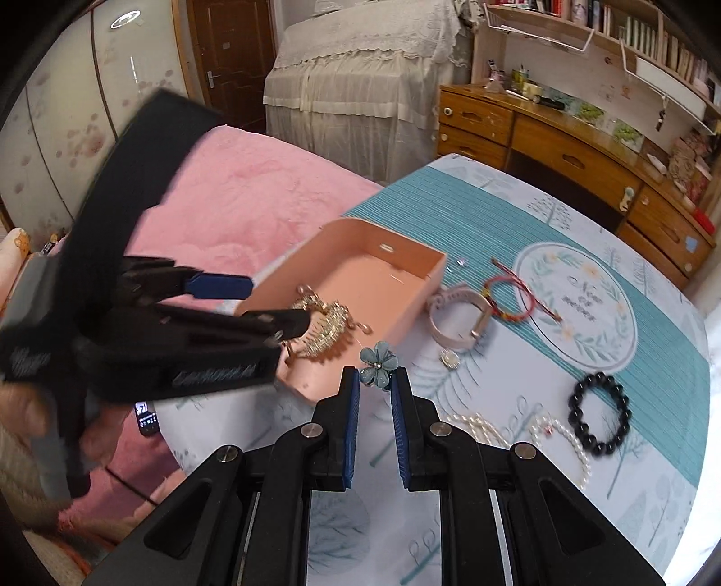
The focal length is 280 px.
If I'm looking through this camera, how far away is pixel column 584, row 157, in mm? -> ~624 mm
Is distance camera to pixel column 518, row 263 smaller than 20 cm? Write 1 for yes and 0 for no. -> 0
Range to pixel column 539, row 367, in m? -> ~0.234 m
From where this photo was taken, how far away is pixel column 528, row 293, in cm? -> ~28.8 cm
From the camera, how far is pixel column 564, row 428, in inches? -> ~7.7 in
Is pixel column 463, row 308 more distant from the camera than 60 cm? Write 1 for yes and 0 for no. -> 0
